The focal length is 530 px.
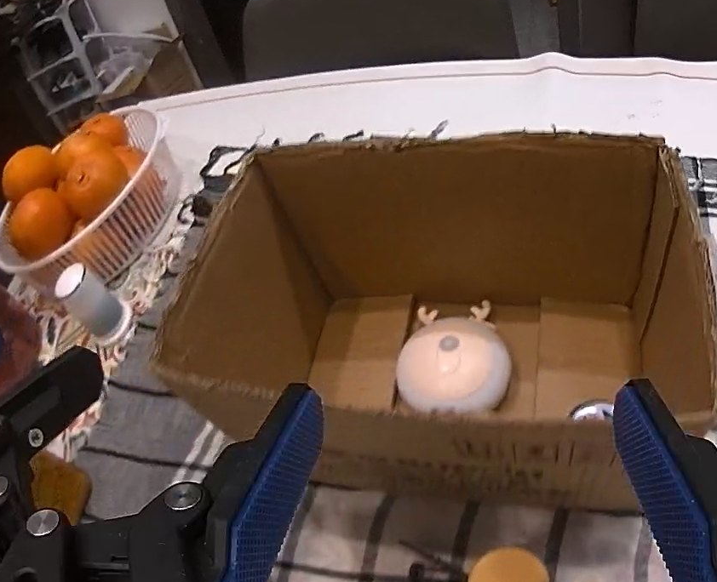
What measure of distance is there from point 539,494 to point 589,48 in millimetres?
1656

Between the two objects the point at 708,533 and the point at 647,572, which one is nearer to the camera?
the point at 708,533

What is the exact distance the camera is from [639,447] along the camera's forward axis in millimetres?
88

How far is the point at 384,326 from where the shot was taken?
362 mm

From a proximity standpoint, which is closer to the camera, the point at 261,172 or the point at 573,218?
the point at 573,218

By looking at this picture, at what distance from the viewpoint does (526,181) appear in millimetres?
257

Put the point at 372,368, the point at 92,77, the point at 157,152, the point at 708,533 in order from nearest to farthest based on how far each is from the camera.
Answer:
the point at 708,533
the point at 372,368
the point at 157,152
the point at 92,77

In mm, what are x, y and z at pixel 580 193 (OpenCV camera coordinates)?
(115, -51, 252)

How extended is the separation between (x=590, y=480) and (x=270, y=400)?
0.136m

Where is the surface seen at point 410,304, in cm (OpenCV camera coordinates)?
(3.6, 0.9, 36.4)

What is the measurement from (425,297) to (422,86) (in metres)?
0.305

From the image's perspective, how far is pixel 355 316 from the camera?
1.240 feet

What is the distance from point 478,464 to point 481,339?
0.116m

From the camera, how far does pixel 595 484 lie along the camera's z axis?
204 mm

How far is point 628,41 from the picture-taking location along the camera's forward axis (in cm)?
138.4

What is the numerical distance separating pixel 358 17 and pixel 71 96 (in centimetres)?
148.5

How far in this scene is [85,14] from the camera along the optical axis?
1.491m

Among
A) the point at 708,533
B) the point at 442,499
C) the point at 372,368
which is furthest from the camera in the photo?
the point at 372,368

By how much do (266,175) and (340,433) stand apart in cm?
16.5

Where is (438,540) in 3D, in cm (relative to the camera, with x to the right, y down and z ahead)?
(4.0, 14.7, 28.1)

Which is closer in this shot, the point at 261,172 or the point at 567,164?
the point at 567,164

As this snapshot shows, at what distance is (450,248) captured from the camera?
0.316 metres

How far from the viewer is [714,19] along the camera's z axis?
0.458 metres
